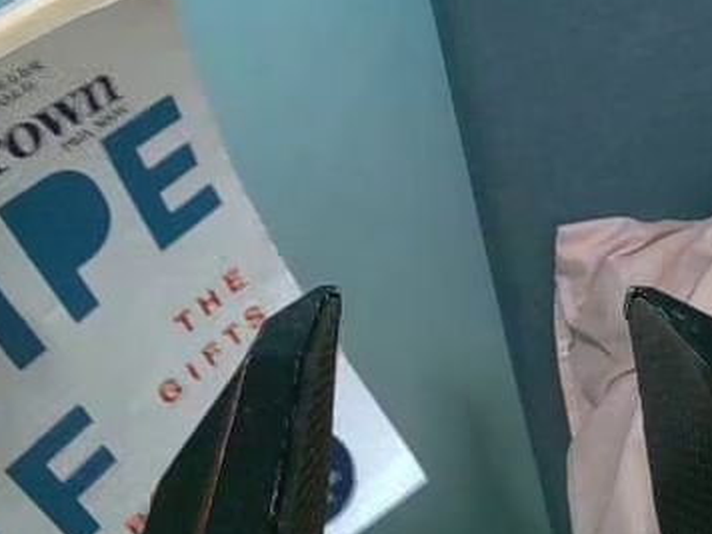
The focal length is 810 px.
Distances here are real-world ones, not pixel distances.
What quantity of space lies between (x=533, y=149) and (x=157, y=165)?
1.109ft

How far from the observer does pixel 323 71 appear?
0.569 metres

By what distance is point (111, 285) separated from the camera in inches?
8.72

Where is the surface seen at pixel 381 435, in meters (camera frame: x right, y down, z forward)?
(0.009, 0.055, 0.270)

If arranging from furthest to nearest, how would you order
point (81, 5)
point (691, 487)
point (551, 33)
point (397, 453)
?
1. point (551, 33)
2. point (397, 453)
3. point (81, 5)
4. point (691, 487)

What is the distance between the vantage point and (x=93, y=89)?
0.696 feet

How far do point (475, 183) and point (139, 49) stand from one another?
0.370 metres

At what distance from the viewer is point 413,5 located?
1.756 feet

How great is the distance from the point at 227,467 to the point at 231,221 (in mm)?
178

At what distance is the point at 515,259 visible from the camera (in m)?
0.565

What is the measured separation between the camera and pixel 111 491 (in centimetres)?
23.0

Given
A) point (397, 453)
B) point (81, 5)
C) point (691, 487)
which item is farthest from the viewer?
point (397, 453)

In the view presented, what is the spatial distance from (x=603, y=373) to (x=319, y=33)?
0.972 ft

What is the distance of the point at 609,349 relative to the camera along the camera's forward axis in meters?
0.498

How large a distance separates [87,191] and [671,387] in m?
0.166

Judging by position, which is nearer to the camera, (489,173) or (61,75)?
(61,75)

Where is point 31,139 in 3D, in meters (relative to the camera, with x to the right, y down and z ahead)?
(-0.080, -0.032, 0.203)

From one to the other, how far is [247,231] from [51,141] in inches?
2.62

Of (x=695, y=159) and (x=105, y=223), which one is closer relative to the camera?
(x=105, y=223)

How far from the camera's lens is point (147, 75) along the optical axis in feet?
0.733

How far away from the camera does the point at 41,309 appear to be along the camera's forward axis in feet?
0.689

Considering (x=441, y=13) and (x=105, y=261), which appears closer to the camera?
(x=105, y=261)

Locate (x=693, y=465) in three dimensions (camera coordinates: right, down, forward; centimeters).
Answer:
(3.7, 2.2, 8.8)
